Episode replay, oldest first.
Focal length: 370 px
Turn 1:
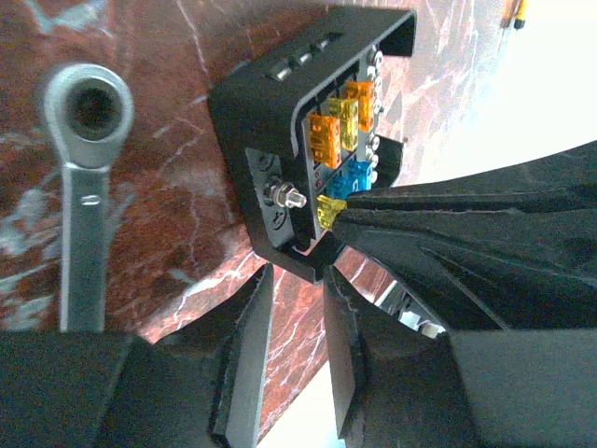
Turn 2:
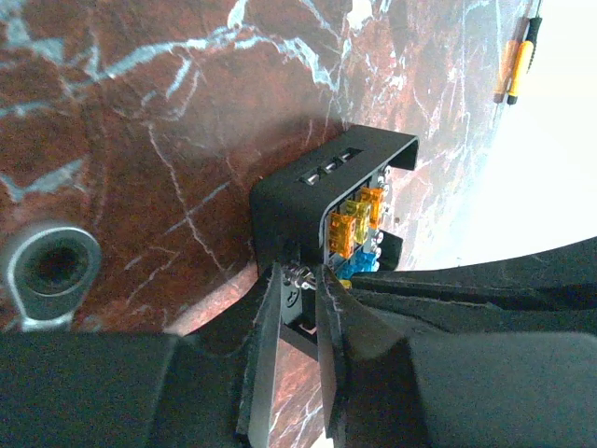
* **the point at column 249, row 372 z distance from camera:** 6.6cm.
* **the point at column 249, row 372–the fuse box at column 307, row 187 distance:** 8.0cm.
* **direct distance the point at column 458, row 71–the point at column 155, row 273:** 30.2cm.
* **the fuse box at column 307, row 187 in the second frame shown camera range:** 13.4cm.
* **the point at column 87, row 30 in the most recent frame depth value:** 7.7cm.
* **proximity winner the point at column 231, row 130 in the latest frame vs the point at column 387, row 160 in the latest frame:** The point at column 231, row 130 in the latest frame.
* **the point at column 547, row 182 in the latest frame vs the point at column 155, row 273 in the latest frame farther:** The point at column 547, row 182 in the latest frame.
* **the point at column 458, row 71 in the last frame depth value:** 30.7cm.
